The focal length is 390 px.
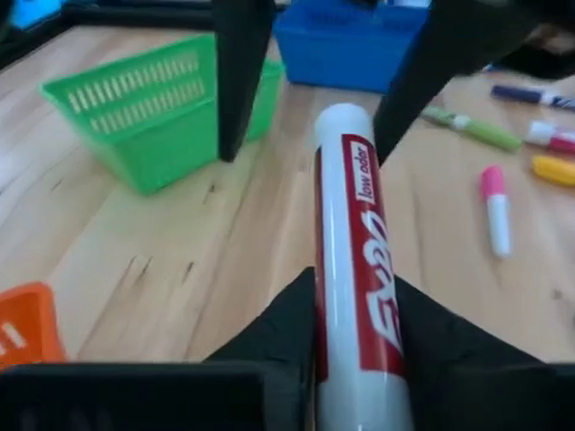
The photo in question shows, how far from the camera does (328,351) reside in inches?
2.87

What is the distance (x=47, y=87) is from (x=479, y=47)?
0.297 metres

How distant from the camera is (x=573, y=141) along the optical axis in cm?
29.8

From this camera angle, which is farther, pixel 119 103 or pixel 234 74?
pixel 119 103

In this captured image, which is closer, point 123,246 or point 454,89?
point 123,246

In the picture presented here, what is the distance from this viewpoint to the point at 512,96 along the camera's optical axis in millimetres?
374

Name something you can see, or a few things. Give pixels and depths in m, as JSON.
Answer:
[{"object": "green bin", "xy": [155, 108], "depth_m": 0.355}, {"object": "red-and-white marker", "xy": [347, 214], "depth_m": 0.089}]

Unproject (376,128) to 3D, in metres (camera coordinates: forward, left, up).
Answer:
(0.133, -0.031, 0.030)

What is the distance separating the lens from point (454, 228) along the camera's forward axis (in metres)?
0.251

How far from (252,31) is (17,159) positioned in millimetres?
285

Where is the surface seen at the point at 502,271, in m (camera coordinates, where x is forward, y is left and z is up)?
(0.224, -0.129, -0.033)

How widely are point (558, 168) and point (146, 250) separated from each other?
0.299 m

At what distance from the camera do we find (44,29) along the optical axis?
20.34 inches

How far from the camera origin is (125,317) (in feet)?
0.700

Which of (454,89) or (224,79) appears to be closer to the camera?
(224,79)

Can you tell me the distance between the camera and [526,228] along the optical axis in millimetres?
248

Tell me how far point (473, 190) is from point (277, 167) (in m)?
0.149

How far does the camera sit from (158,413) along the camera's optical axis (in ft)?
0.123
